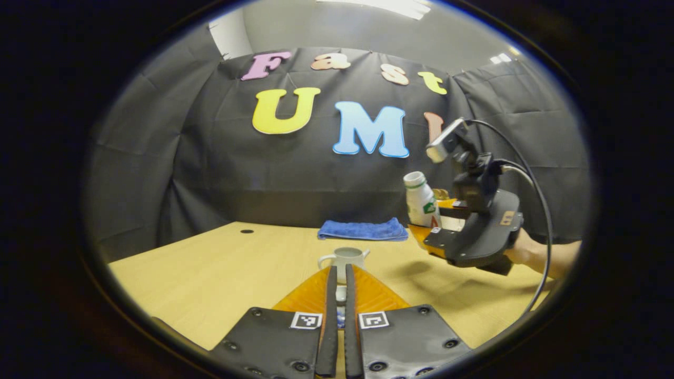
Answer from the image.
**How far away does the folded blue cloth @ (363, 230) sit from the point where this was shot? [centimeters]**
Roughly 64.8 cm

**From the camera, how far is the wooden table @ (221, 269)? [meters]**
Roughly 0.286 m

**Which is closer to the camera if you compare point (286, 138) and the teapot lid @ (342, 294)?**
The teapot lid @ (342, 294)

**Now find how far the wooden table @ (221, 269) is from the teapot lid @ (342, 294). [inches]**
Roughly 14.3 in

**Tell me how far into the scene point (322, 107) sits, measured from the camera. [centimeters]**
Roughly 74.5 cm

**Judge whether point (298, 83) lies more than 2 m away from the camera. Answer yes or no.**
No

